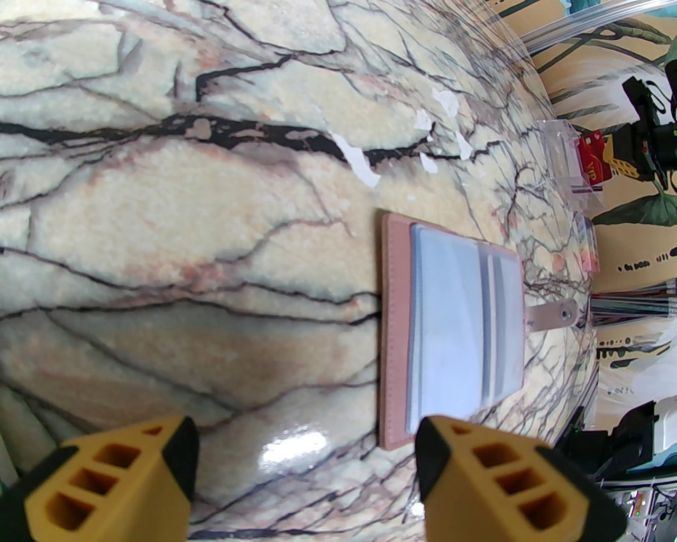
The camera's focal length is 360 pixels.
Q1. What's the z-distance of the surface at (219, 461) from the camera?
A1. About 9.8cm

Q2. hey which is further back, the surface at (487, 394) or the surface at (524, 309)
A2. The surface at (524, 309)

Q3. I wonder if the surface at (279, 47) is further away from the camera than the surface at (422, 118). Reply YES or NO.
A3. NO

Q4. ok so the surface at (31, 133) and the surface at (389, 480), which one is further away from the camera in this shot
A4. The surface at (389, 480)

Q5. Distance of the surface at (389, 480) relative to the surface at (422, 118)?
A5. About 19.8cm

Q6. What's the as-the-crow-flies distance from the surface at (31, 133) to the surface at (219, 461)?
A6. About 12.2cm

